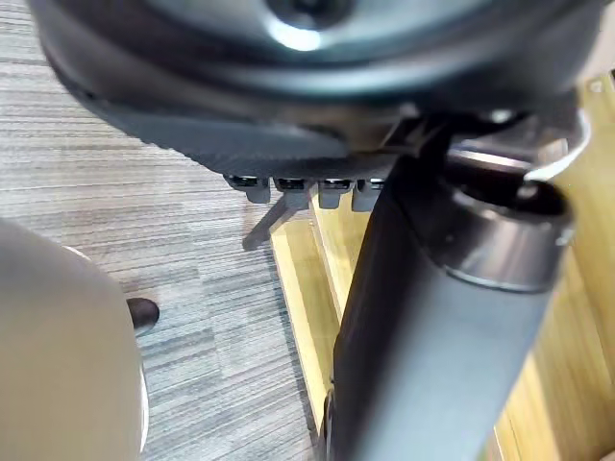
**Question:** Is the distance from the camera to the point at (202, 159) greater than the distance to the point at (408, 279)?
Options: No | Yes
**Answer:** Yes

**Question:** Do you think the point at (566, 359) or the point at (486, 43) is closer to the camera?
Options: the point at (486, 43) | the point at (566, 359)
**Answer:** the point at (486, 43)

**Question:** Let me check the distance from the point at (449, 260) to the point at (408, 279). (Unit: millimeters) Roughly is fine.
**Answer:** 6 mm

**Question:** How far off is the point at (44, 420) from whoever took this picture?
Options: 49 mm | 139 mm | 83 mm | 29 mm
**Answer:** 139 mm

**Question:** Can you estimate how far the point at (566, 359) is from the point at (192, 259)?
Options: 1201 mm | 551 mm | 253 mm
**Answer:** 551 mm

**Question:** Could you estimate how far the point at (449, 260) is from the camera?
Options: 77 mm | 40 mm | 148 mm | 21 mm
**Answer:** 40 mm

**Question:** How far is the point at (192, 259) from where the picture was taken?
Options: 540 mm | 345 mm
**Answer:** 540 mm

